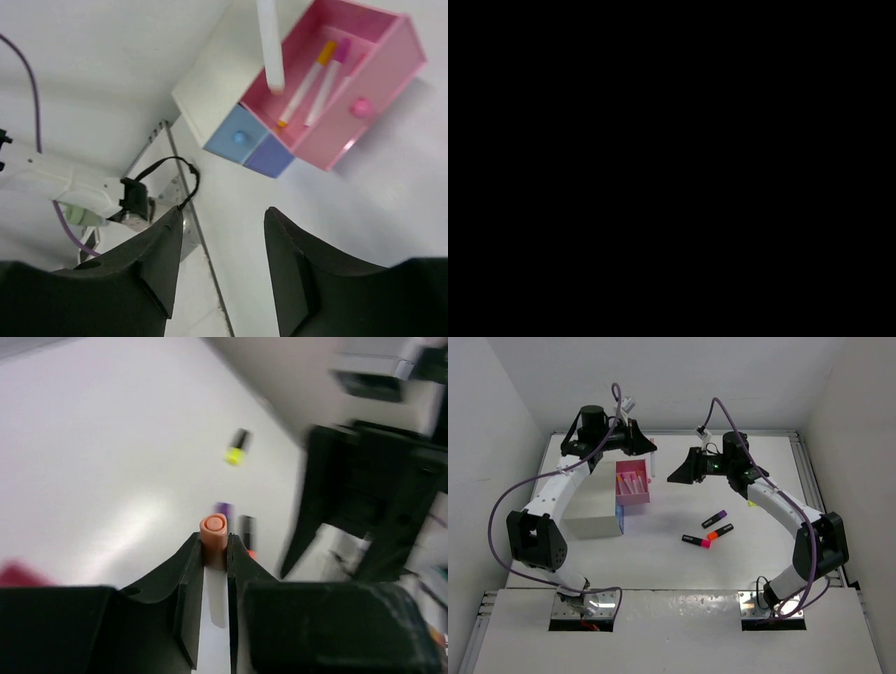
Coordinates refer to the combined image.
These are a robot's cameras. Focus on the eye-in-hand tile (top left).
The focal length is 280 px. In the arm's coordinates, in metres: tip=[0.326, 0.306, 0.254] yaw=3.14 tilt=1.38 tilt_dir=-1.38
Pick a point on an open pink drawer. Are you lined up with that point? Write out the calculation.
Open pink drawer: pixel (402, 49)
Going straight down, the gripper lands at: (385, 258)
Gap right in the picture ≈ 0.094 m
Gap up in the picture ≈ 0.158 m
Picture right, in the arm's axes = (cos(yaw), sin(yaw)) = (cos(3.14), sin(3.14)) = (-1.000, 0.002)
Picture up, in the arm's axes = (-sin(yaw), cos(yaw)) = (-0.002, -1.000)
Move = gap right × picture right + gap up × picture up = 0.094 × (-1.000, 0.002) + 0.158 × (-0.002, -1.000) = (-0.094, -0.158) m
Target = tip + move = (0.326, 0.306) + (-0.094, -0.158) = (0.232, 0.148) m
Length of the move = √((-0.094)² + (-0.158)²) = 0.184 m
Lined up (within 0.02 m)? 0.184 ≥ 0.02, so no
